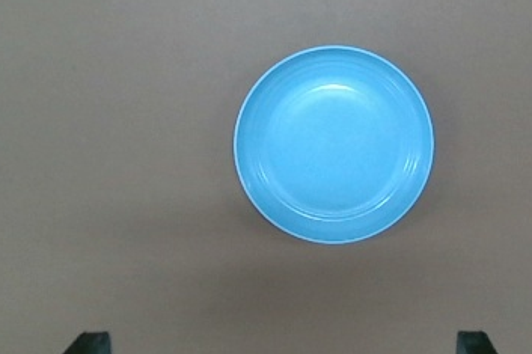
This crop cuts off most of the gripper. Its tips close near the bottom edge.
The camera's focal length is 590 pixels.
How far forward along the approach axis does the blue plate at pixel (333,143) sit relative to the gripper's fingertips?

roughly 43.4 centimeters

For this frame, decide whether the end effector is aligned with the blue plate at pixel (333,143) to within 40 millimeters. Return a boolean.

true

